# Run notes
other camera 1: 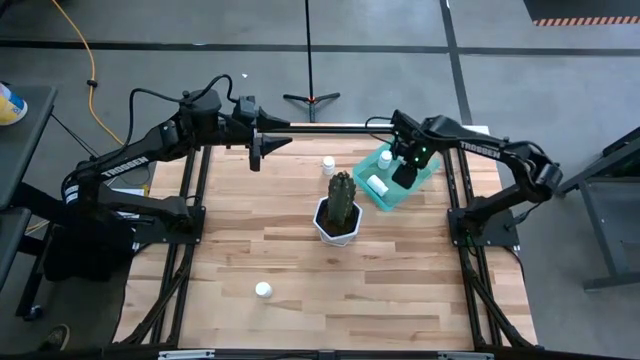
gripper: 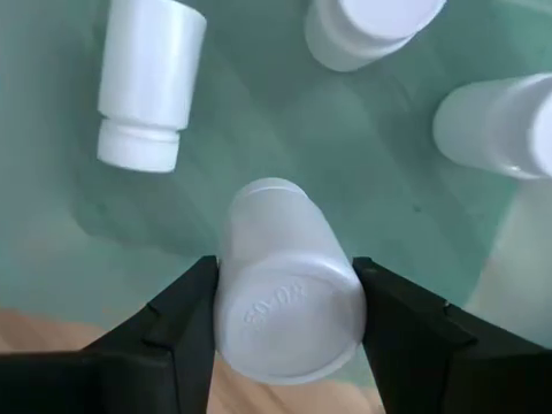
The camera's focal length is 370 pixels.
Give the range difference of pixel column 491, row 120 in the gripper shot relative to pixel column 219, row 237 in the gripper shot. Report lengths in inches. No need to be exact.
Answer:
Roughly -2 inches.
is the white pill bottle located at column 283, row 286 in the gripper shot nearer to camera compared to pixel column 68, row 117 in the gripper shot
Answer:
Yes.
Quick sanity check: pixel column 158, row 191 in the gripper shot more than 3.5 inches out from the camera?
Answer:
Yes.
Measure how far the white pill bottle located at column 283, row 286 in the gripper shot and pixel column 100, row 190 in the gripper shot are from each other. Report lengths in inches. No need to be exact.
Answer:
Roughly 6 inches.
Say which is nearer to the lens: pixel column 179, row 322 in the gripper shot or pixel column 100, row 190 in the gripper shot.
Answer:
Pixel column 179, row 322 in the gripper shot.
